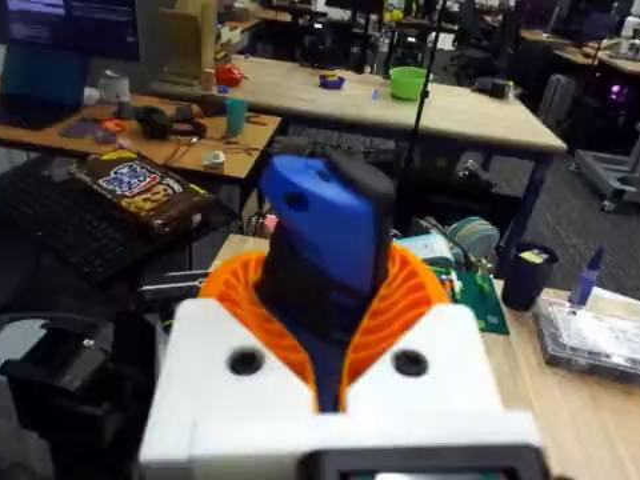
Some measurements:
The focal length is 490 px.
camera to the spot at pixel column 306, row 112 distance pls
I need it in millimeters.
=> About 2219 millimeters
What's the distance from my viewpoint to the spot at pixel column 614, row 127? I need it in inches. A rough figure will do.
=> About 169 inches
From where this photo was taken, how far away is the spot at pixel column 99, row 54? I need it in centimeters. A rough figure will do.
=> About 178 centimeters
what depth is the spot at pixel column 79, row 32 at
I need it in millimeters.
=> About 1742 millimeters
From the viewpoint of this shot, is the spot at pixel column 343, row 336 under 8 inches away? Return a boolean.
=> True
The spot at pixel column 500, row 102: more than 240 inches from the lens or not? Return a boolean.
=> False
